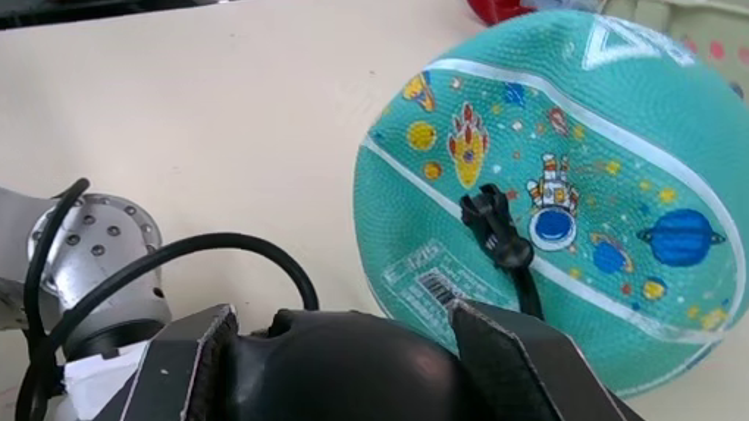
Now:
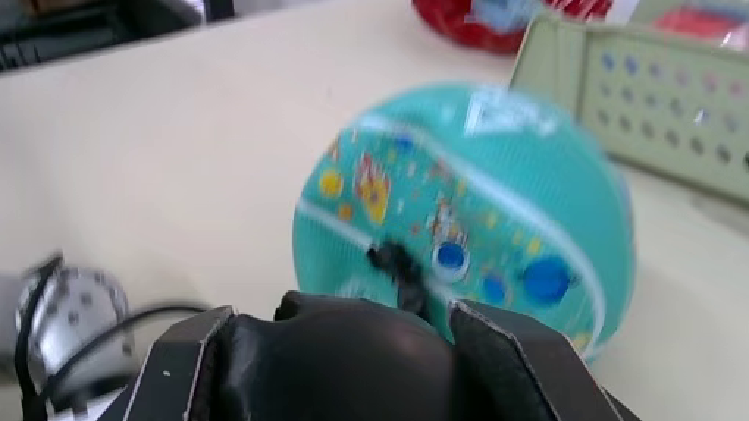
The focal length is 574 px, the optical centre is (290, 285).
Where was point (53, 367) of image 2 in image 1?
[70, 304]
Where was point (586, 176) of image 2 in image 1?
[733, 119]
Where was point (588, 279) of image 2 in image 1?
[732, 239]
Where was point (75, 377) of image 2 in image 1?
[95, 321]
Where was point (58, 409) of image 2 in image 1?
[71, 359]
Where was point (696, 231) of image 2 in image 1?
out of view
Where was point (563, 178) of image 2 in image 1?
[705, 119]
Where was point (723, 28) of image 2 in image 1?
out of view
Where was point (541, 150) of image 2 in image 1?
[678, 86]
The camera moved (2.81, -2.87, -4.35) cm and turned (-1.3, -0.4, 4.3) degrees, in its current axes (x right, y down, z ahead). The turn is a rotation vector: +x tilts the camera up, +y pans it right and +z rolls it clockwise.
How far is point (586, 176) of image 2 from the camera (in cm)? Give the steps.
In image 1: (733, 119)
Lens distortion: too large to triangulate
Depth ≈ 24.1 cm
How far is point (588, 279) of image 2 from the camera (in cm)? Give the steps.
In image 1: (732, 239)
Lens distortion: too large to triangulate
Depth ≈ 23.2 cm
